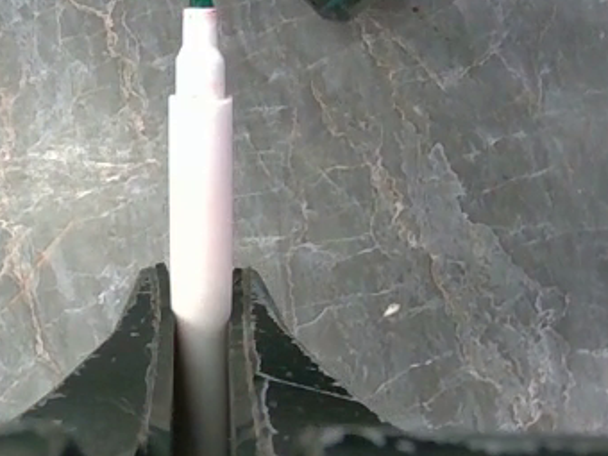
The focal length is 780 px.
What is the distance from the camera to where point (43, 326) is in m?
0.26

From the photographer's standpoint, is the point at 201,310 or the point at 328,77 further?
the point at 328,77

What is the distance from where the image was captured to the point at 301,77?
279 mm

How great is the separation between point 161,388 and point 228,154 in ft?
0.12

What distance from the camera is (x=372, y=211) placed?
0.887 ft

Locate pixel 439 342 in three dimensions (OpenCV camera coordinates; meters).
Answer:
(0.043, 0.037, 0.262)

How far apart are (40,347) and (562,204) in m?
0.18

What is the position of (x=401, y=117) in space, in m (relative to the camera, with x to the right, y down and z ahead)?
(0.034, -0.040, 0.278)

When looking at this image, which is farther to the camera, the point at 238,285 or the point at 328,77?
the point at 328,77

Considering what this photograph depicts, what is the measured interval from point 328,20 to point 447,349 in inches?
4.89

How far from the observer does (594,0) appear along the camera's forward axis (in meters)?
0.29

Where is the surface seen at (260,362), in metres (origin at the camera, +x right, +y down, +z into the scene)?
(-0.006, 0.017, 0.098)

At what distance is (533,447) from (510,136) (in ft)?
0.83

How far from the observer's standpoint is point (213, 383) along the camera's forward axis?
0.09 metres

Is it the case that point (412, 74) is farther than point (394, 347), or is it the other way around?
point (412, 74)

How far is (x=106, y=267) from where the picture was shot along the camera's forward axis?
26.1 centimetres

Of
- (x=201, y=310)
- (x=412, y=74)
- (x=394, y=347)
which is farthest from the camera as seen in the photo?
(x=412, y=74)

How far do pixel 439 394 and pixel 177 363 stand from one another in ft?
0.58

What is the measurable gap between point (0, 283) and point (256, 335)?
0.18 meters

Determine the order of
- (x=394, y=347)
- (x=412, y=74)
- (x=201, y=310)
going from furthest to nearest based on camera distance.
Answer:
(x=412, y=74)
(x=394, y=347)
(x=201, y=310)

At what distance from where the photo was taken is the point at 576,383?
0.26 m

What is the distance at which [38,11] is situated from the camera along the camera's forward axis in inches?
11.00

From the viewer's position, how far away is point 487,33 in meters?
0.29
